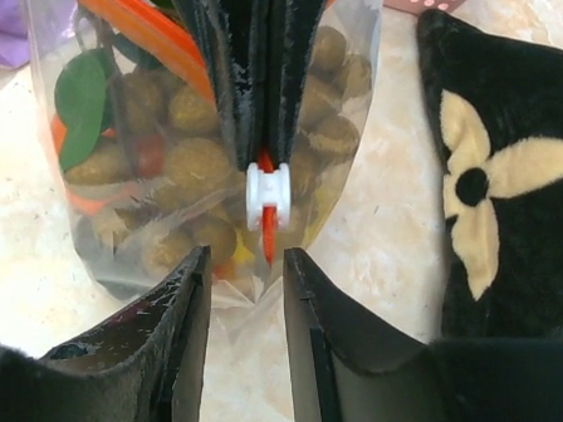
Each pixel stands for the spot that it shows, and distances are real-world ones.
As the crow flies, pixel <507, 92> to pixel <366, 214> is 14 centimeters.
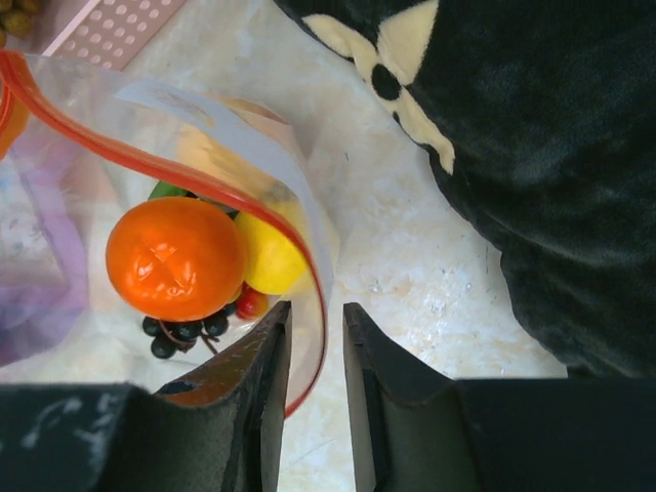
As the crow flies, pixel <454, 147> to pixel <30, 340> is 41 centimeters.
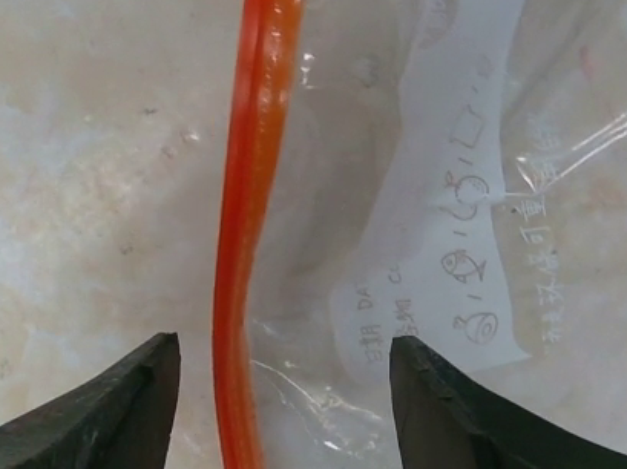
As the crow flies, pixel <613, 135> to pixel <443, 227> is 6 centimeters.
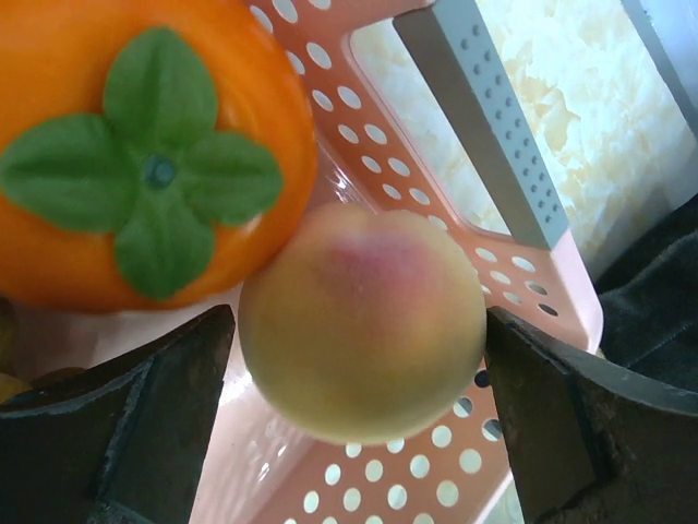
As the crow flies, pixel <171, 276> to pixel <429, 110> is 15 centimeters.
